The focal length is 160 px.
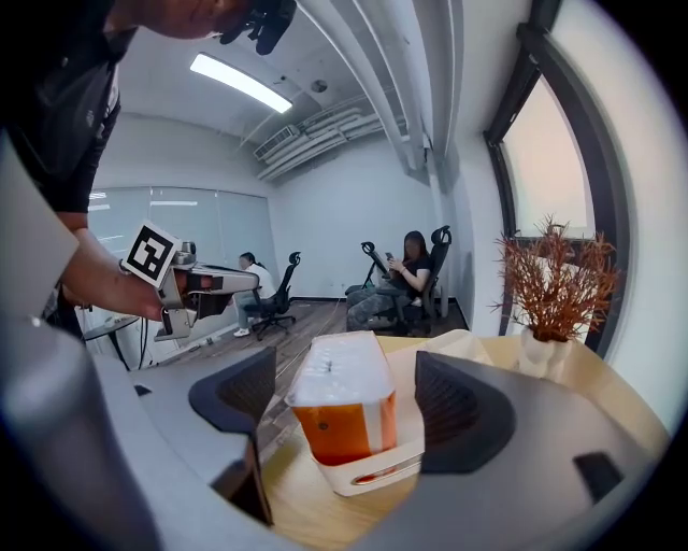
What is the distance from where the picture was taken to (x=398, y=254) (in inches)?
93.21

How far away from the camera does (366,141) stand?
2.140 meters

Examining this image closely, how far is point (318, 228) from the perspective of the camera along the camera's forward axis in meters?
2.894

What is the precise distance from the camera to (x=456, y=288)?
201.1 centimetres

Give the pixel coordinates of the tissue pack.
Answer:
[345, 405]

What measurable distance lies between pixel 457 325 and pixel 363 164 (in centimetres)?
262.5

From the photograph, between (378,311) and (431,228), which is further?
(431,228)

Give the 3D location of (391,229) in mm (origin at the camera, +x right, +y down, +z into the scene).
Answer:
(723, -686, 2327)

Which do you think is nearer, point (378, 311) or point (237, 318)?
point (378, 311)

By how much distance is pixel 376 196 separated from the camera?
7.558 ft

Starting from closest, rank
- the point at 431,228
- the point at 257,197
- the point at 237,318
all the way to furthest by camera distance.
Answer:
the point at 431,228
the point at 237,318
the point at 257,197

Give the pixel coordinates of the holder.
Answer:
(370, 474)

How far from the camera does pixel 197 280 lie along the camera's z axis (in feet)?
0.590

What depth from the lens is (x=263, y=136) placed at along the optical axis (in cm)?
230.2

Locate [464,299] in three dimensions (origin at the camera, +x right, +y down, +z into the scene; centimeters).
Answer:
(132.0, 26.3, 151.6)

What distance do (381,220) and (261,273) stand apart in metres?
1.915

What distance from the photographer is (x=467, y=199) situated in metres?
1.028

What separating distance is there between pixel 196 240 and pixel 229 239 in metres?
0.573

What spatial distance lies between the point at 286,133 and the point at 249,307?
2571 millimetres
